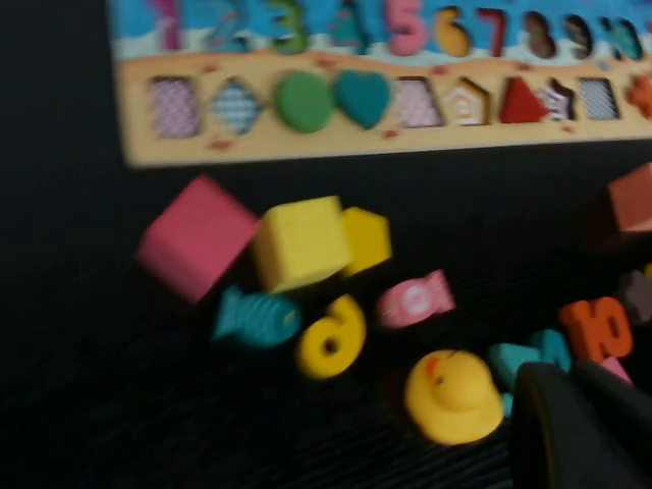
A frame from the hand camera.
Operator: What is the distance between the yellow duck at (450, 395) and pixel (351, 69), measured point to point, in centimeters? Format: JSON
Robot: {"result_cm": 21.9}
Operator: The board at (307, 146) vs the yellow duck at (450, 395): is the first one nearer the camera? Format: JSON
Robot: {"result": false}
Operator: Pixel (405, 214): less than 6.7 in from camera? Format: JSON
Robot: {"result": false}
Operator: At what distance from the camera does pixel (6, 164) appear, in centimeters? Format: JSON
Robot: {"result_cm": 30.8}
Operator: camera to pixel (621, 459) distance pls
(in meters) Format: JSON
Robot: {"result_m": 0.080}
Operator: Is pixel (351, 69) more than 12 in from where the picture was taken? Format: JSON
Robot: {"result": true}
